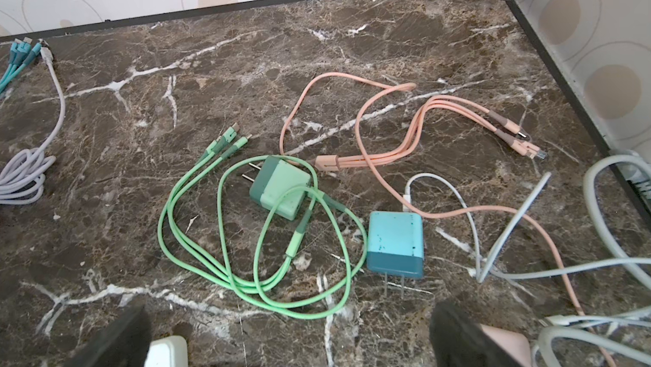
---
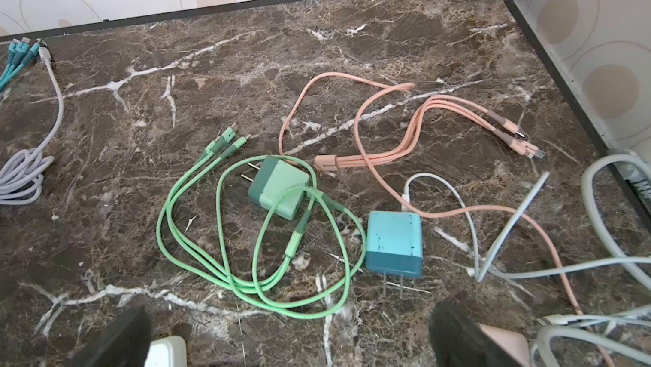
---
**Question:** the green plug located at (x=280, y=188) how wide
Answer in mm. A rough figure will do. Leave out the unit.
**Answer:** 46

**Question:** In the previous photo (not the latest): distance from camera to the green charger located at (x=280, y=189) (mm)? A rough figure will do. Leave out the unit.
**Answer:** 255

